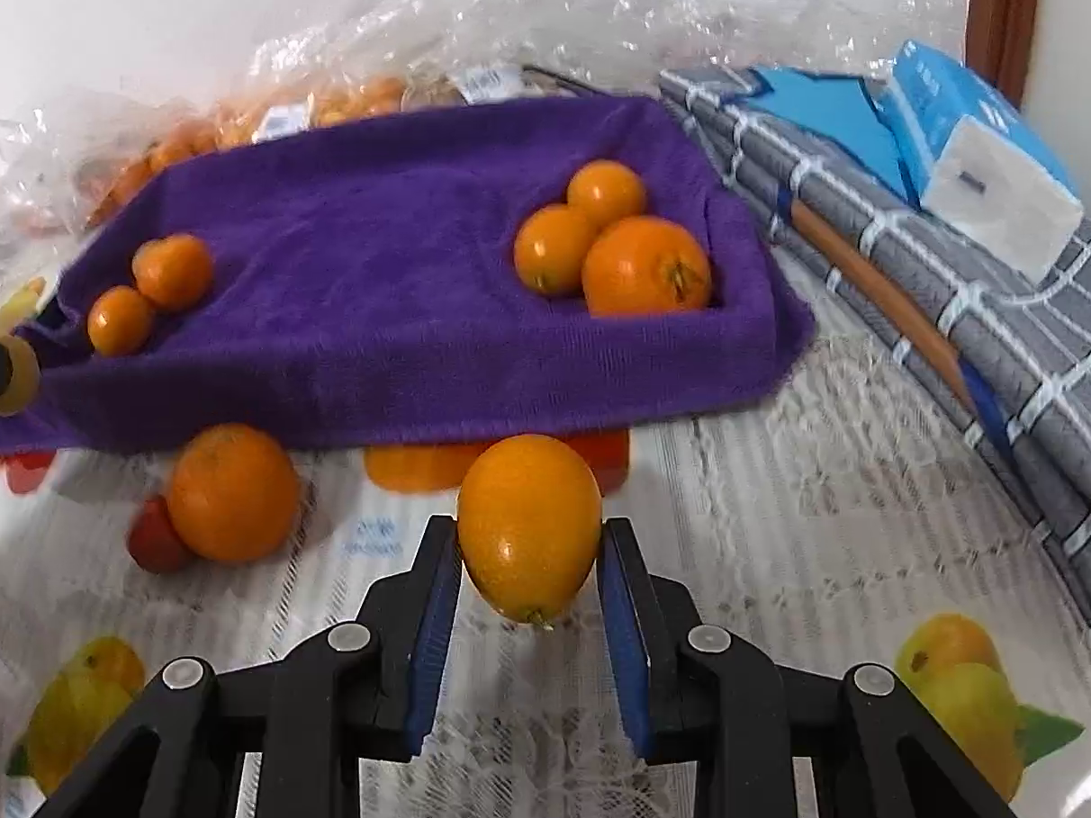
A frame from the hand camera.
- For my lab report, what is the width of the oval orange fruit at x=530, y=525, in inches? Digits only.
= 1.1
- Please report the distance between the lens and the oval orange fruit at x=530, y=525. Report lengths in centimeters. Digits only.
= 10.2
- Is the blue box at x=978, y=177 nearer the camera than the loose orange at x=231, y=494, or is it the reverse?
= loose orange
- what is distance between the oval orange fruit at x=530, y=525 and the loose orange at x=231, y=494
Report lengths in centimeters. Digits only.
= 8.7
